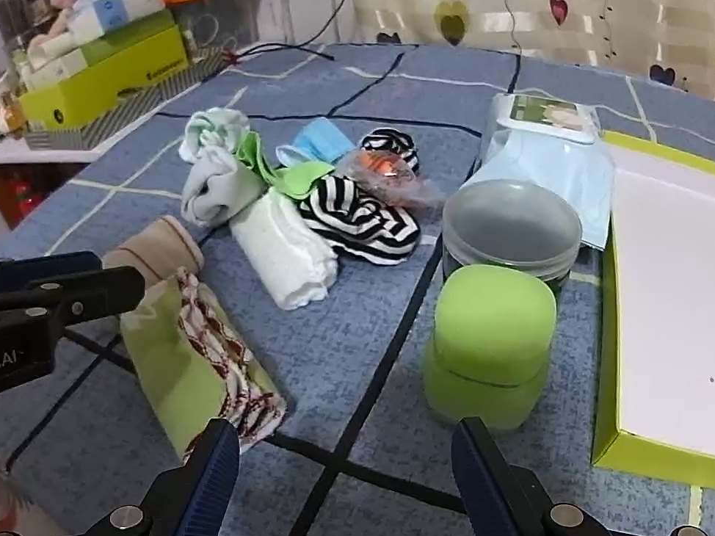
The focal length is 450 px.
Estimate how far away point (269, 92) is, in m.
0.526
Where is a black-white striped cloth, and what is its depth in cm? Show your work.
Position in the image: (349, 216)
Edge pixels: (308, 195), (411, 252)
Apparent size = √((411 - 308)² + (252 - 195)²) = 118 px
True size ≈ 7.1 cm
Distance = focal length × true size / apparent size = 450 × 7.1 / 118 = 27.1 cm
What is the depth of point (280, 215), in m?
0.287
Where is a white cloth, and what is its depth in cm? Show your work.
Position in the image: (292, 260)
Edge pixels: (255, 270), (314, 233)
Apparent size = √((314 - 255)² + (270 - 233)²) = 70 px
True size ≈ 4.4 cm
Distance = focal length × true size / apparent size = 450 × 4.4 / 70 = 28.3 cm
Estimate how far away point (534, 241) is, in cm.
19.5
